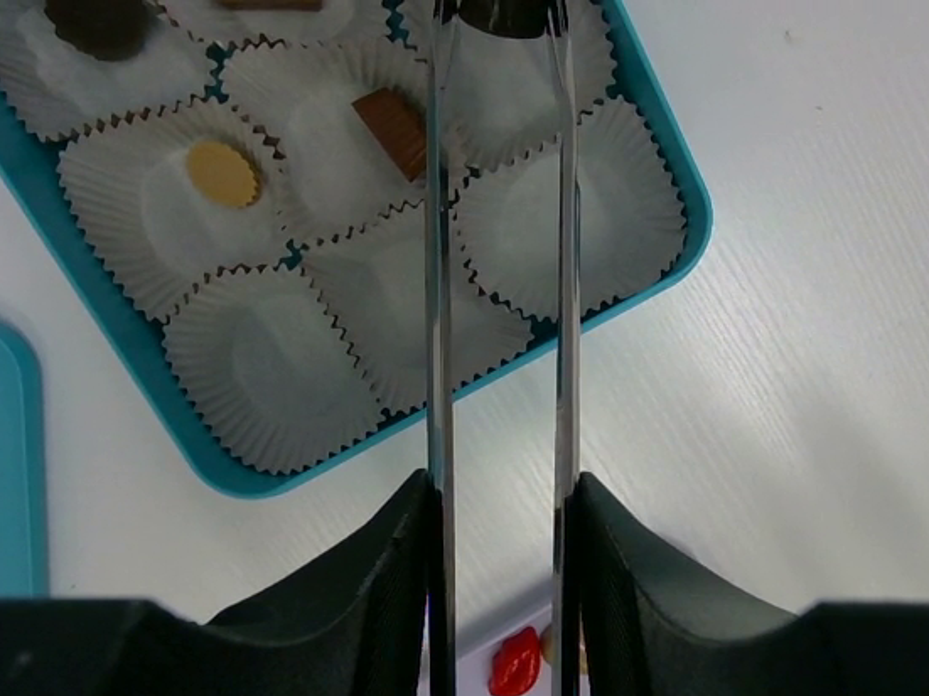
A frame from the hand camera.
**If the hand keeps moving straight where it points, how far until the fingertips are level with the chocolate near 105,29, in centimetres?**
15.1

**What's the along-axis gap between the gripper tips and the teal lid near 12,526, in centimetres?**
5.1

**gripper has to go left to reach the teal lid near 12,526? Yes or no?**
Yes

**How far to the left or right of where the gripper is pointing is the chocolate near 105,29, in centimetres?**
left 13.0

